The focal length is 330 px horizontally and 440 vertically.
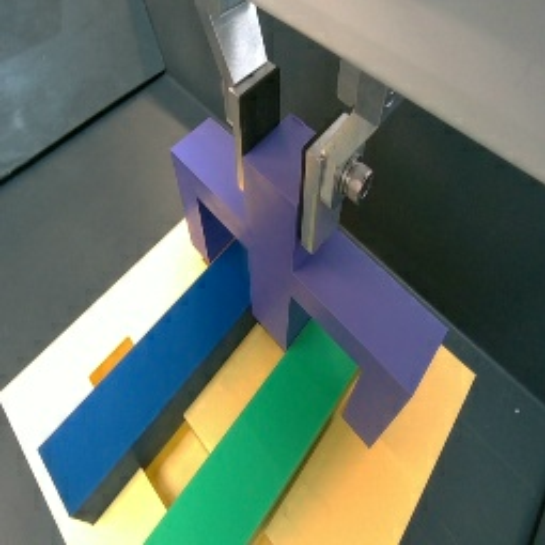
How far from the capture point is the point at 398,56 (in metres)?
0.068

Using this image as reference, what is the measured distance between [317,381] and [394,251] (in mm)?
163

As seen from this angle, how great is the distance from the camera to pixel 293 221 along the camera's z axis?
13.7 centimetres

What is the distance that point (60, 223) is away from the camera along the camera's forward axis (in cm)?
35.1

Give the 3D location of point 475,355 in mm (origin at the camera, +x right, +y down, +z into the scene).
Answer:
(177, 55, 292)

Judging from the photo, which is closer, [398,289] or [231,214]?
[398,289]

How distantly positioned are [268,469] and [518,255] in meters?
0.209

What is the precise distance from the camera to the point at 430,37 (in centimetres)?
6.2

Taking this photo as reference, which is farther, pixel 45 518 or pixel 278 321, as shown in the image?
pixel 45 518

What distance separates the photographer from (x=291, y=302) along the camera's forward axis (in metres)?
0.180

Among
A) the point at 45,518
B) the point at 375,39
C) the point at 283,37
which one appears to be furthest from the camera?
the point at 283,37

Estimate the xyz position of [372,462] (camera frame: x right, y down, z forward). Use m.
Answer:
(0.062, 0.088, 0.205)

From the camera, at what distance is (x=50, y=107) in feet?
1.290

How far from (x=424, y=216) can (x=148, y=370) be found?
234mm

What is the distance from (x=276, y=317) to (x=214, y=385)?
6.1 centimetres

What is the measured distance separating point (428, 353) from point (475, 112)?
3.84 inches

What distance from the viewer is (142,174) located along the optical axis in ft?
1.254

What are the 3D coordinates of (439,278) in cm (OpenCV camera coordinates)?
(14.8, 0.4, 29.8)

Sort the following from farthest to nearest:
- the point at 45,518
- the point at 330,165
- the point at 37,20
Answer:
the point at 37,20, the point at 45,518, the point at 330,165

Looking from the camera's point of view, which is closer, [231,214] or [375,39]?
[375,39]

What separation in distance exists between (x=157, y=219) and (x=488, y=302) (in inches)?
12.47

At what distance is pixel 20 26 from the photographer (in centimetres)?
38.0

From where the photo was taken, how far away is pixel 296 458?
18.0 centimetres
